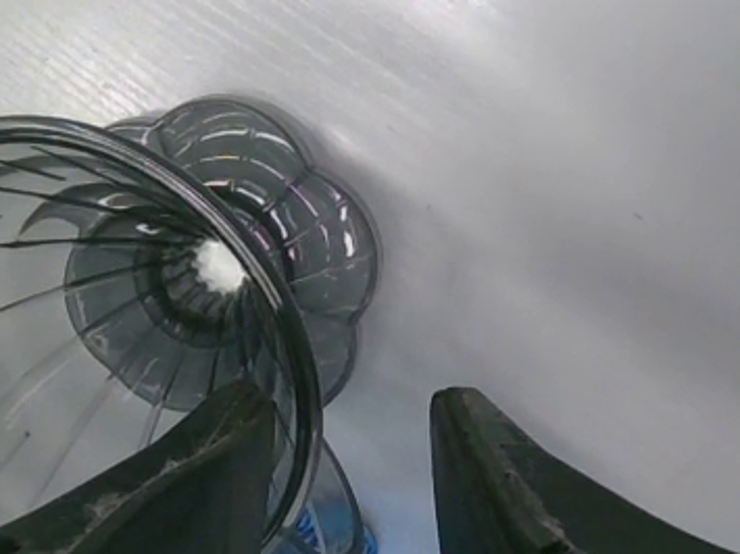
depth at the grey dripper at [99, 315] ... 8 inches
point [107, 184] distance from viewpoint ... 7 inches
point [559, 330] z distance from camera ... 9 inches
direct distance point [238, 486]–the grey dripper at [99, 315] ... 4 inches
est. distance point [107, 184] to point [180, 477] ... 4 inches
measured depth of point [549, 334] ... 9 inches
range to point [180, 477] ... 4 inches
